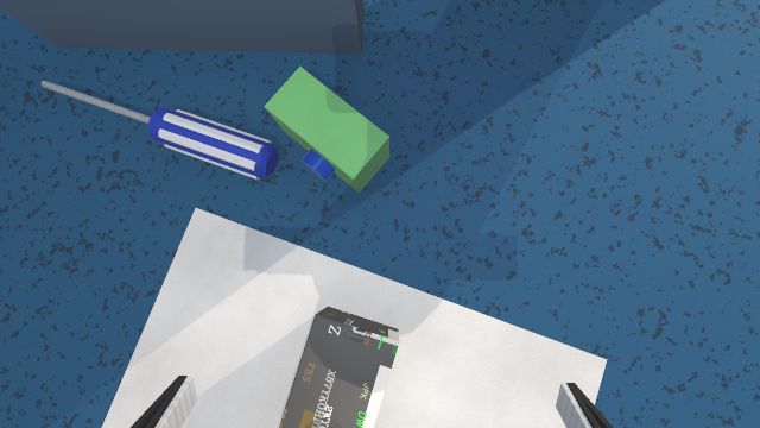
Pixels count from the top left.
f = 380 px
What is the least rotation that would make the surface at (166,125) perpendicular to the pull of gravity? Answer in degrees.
8

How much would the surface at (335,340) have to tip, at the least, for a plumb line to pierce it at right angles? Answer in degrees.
0

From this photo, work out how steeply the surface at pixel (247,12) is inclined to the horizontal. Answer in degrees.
90

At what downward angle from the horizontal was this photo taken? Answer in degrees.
82

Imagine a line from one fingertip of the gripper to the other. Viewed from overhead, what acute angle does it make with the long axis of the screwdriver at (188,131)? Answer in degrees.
19

